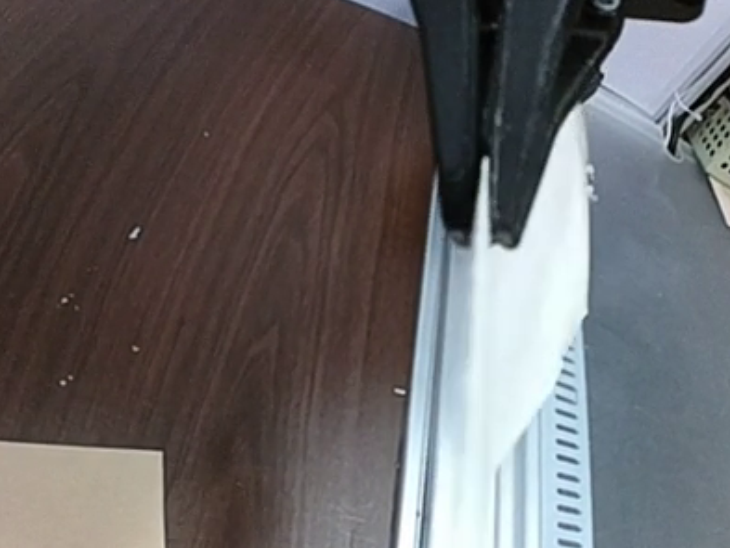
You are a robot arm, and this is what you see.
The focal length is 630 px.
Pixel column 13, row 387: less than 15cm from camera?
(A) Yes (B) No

B

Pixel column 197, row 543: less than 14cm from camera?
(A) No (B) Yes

A

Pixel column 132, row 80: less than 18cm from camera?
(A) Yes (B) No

B

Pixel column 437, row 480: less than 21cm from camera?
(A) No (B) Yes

A

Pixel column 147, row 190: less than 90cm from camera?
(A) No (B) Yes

B

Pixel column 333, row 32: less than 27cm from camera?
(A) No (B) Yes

A

